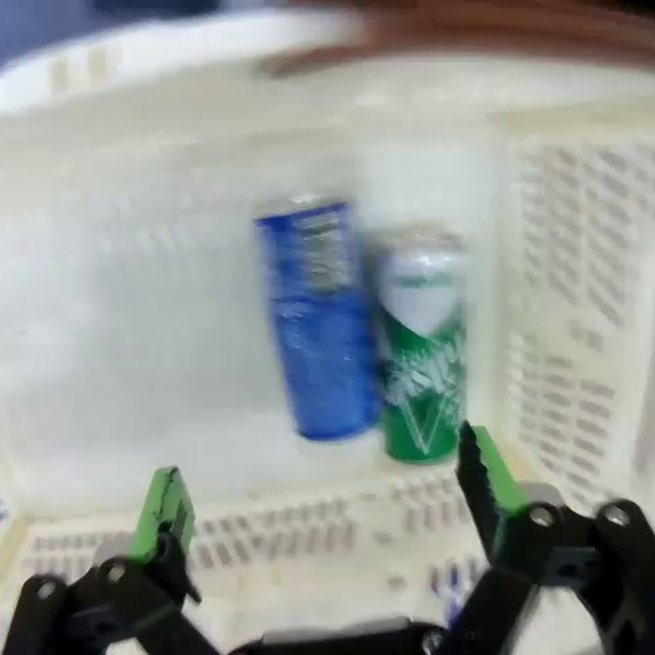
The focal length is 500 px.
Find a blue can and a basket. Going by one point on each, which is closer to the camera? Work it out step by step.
Blue can: at (317, 328), depth ~ 24.9 cm
Basket: at (59, 315), depth ~ 28.1 cm
Compare the depths: 24.9 < 28.1
Answer: blue can
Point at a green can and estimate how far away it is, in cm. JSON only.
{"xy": [423, 362], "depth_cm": 25.8}
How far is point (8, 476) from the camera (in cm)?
31.2
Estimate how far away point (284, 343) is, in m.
0.256
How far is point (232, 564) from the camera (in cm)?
27.6
